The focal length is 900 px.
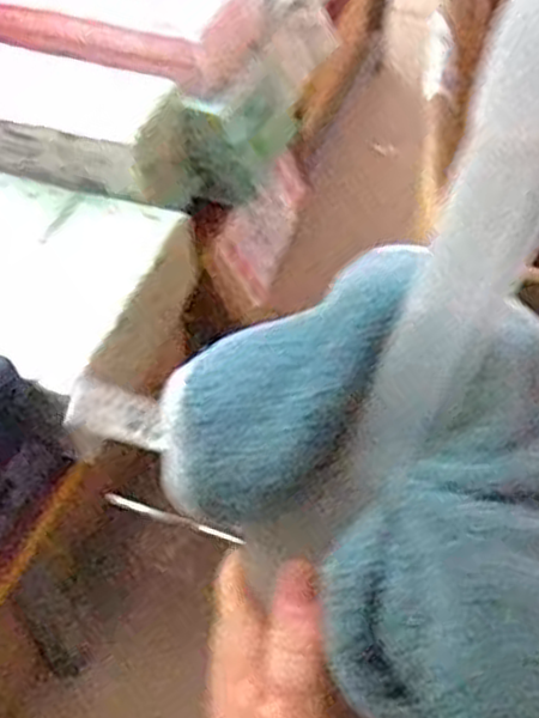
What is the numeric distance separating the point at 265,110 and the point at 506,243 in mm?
455

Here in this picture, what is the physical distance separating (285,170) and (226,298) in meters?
0.223

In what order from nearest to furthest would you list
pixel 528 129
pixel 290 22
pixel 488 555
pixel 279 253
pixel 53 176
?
1. pixel 528 129
2. pixel 488 555
3. pixel 53 176
4. pixel 290 22
5. pixel 279 253

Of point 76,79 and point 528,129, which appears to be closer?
point 528,129

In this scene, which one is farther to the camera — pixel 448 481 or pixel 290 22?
pixel 290 22

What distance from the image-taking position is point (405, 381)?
0.888ft

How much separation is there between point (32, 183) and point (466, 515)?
0.442 meters

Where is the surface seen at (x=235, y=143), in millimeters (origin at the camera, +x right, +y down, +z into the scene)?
(-24, -150, 642)

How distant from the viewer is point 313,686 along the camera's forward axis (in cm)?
28.9

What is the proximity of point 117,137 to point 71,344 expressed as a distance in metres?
0.151

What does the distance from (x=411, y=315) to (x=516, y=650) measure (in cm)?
10.4

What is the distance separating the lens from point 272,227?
1.149 metres

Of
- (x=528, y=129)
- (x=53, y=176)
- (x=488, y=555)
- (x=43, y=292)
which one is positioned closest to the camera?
(x=528, y=129)

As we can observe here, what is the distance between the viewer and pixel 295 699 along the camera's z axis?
28.9 centimetres

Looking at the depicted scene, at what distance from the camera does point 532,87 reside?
0.227 meters

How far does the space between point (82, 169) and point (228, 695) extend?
391 mm

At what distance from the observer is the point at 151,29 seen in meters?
0.613

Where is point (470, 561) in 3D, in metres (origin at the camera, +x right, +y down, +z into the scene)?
(0.059, 0.060, 0.261)

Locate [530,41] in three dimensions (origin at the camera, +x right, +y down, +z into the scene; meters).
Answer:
(0.063, -0.076, 0.223)

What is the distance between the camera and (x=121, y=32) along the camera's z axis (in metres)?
0.622

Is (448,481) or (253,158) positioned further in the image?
(253,158)

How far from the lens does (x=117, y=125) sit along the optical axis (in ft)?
1.945

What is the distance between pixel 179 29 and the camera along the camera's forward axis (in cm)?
61.1
